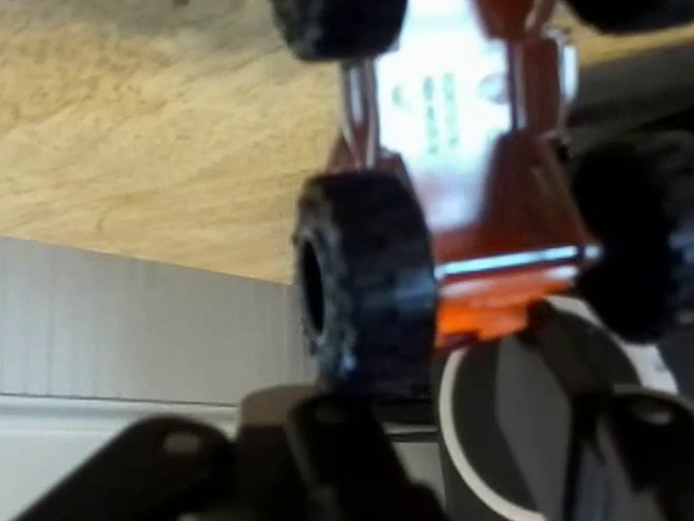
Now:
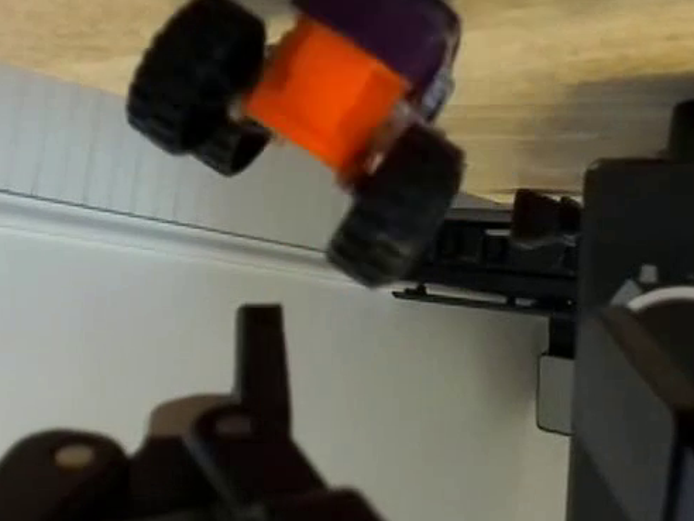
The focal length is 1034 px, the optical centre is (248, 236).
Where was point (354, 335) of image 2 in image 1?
hidden
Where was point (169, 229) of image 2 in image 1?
[91, 404]
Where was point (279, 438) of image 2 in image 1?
on the gripper
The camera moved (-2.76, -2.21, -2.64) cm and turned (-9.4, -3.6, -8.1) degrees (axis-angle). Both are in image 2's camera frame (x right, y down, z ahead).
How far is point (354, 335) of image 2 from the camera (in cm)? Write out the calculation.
Same point in image 1: hidden, so can't triangulate
Estimated depth ≈ 178.0 cm
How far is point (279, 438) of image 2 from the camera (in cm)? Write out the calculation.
Same point in image 1: it moves with the camera, so can't triangulate
Estimated depth ≈ 12.2 cm
